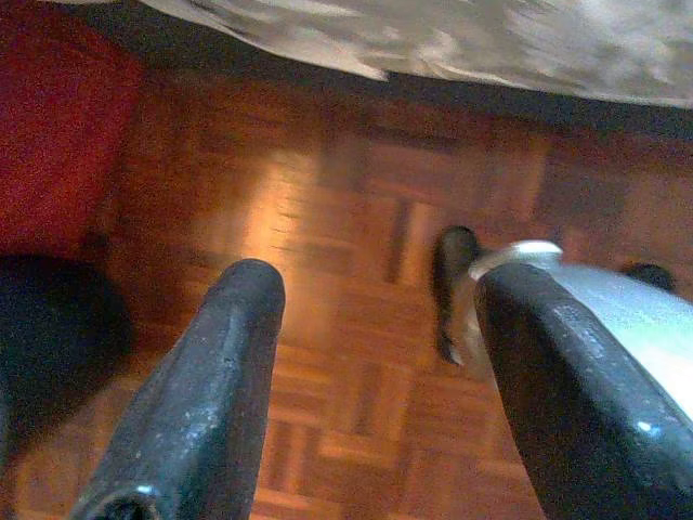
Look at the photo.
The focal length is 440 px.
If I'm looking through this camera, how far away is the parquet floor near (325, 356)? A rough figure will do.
Approx. 677 millimetres
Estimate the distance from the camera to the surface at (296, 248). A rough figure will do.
Approx. 656 millimetres
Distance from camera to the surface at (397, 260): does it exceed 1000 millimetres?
No
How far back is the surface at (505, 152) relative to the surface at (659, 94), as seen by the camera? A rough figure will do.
Approx. 223 millimetres
